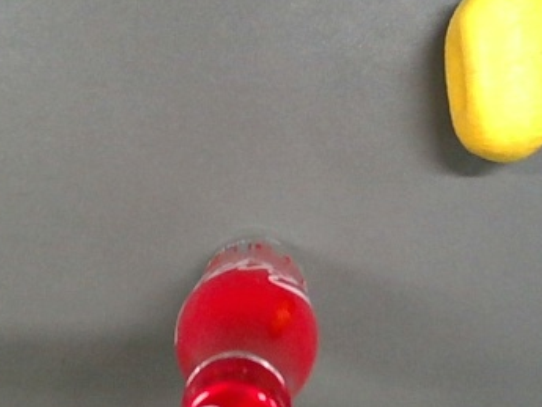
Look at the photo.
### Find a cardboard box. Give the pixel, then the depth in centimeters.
Not visible.

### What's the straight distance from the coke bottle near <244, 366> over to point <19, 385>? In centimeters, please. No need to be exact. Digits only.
21

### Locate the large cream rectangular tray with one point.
Large cream rectangular tray not found.

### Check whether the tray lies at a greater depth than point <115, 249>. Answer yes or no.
Can't see any tray.

